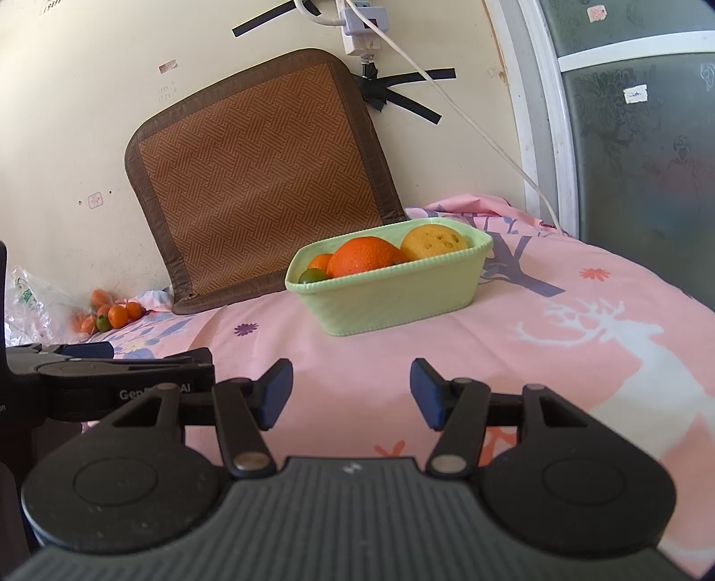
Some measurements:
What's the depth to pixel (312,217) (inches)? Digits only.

19.0

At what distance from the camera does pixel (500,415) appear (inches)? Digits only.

3.2

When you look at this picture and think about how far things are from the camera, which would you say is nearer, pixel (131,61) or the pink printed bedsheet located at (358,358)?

pink printed bedsheet located at (358,358)

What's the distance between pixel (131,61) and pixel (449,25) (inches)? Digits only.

21.1

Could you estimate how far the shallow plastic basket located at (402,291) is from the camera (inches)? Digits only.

9.5

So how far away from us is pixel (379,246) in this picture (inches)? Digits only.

9.8

